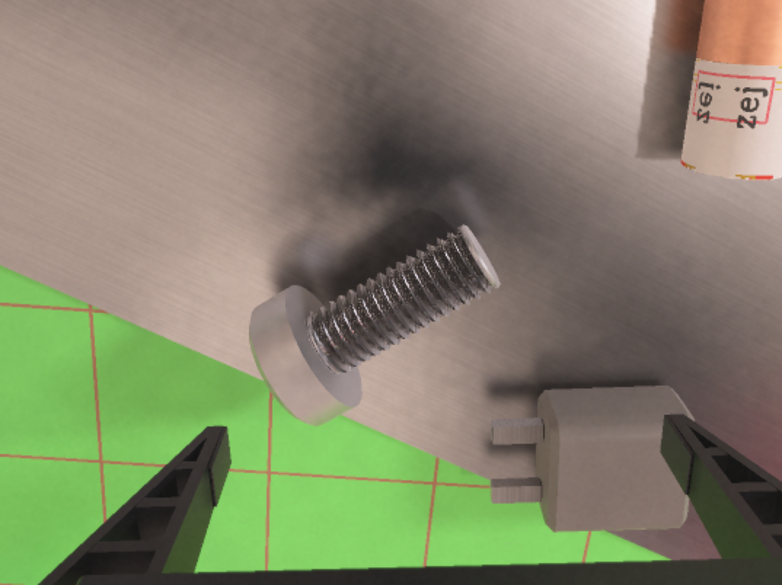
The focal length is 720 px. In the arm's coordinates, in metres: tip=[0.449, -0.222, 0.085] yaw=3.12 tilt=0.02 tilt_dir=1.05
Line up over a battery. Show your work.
Battery: at (752, 69)
Spot straight below the gripper: (430, 305)
Error right in the picture ≈ 0.074 m
Error up in the picture ≈ 0.072 m
Picture right, in the arm's axes = (cos(yaw), sin(yaw)) = (cos(3.12), sin(3.12)) = (-1.000, 0.022)
Picture up, in the arm's axes = (-sin(yaw), cos(yaw)) = (-0.022, -1.000)
Move = error right * picture right + error up * picture up = 0.074 * (-1.000, 0.022) + 0.072 * (-0.022, -1.000) = (-0.076, -0.070) m
Target = tip + move = (0.449, -0.222) + (-0.076, -0.070) = (0.373, -0.292) m
Length of the move = sqrt((-0.076)^2 + (-0.070)^2) = 0.103 m
Lined up before moving (within 0.02 m)? 0.103 >= 0.02, so no
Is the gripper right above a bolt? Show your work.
Bolt: at (358, 325)
Spot straight below the gripper: (430, 305)
Error right in the picture ≈ -0.020 m
Error up in the picture ≈ 0.008 m, after correcting for the viewing angle (in raw pixels, the point is below the landing spot)
Picture right, in the arm's axes = (cos(yaw), sin(yaw)) = (cos(3.12), sin(3.12)) = (-1.000, 0.022)
Picture up, in the arm's axes = (-sin(yaw), cos(yaw)) = (-0.022, -1.000)
Move = error right * picture right + error up * picture up = -0.020 * (-1.000, 0.022) + 0.008 * (-0.022, -1.000) = (0.020, -0.008) m
Target = tip + move = (0.449, -0.222) + (0.020, -0.008) = (0.469, -0.230) m
Length of the move = sqrt(0.020^2 + (-0.008)^2) = 0.022 m
Lined up (within 0.02 m)? 0.022 >= 0.02, so no
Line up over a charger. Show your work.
Charger: at (597, 460)
Spot straight below the gripper: (430, 305)
Error right in the picture ≈ 0.047 m
Error up in the picture ≈ -0.039 m
Picture right, in the arm's axes = (cos(yaw), sin(yaw)) = (cos(3.12), sin(3.12)) = (-1.000, 0.022)
Picture up, in the arm's axes = (-sin(yaw), cos(yaw)) = (-0.022, -1.000)
Move = error right * picture right + error up * picture up = 0.047 * (-1.000, 0.022) + (-0.039) * (-0.022, -1.000) = (-0.046, 0.040) m
Target = tip + move = (0.449, -0.222) + (-0.046, 0.040) = (0.403, -0.182) m
Length of the move = sqrt((-0.046)^2 + 0.040^2) = 0.061 m
Lined up before moving (within 0.02 m)? 0.061 >= 0.02, so no
